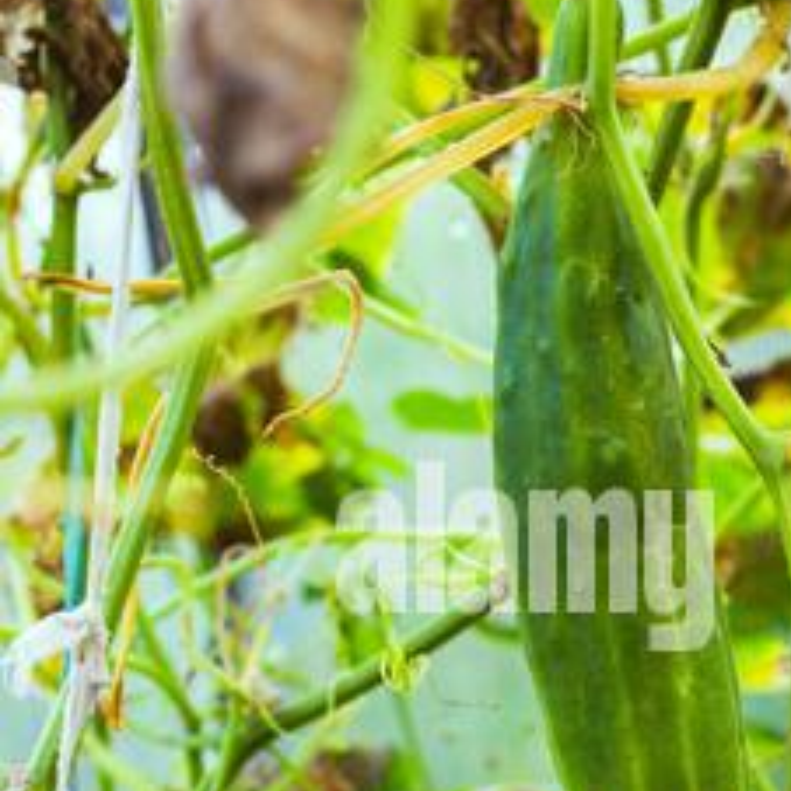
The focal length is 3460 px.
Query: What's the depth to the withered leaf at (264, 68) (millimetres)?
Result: 599
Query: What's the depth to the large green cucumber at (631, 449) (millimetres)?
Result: 754
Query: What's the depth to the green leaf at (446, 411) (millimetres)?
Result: 1316
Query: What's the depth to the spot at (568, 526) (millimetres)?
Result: 759
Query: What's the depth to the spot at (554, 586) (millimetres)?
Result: 768
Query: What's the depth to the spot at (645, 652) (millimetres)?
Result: 763
